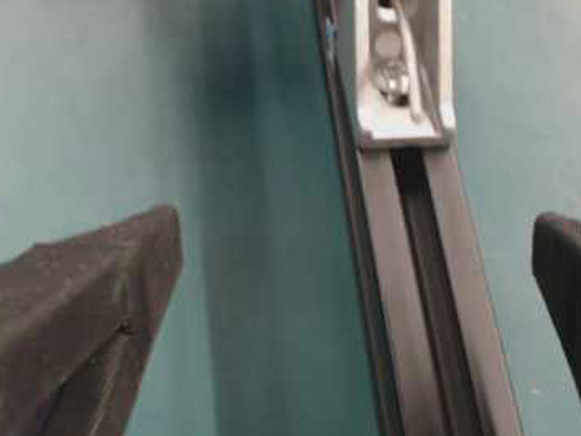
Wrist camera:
[request] What's the camera's distance to the spot at <333, 94>?
[reply] around 22 cm
[request] Would you say the spot at <17, 394> or the fitting at <402, 48> is farther from the camera?
[reply] the fitting at <402, 48>
[request] How far off is the spot at <231, 193> from whoever took this picture?
[reply] around 23 cm
[request] Quick one: depth of the spot at <249, 315>?
[reply] around 21 cm
[request] Tell me how far it is between the spot at <333, 94> and the fitting at <402, 48>.
[reply] around 2 cm
[request] Which is closer to the camera if you compare the spot at <206, 107> and the spot at <390, 308>?
[reply] the spot at <390, 308>
[request] Give me the range from the camera to the spot at <106, 221>.
[reply] around 22 cm
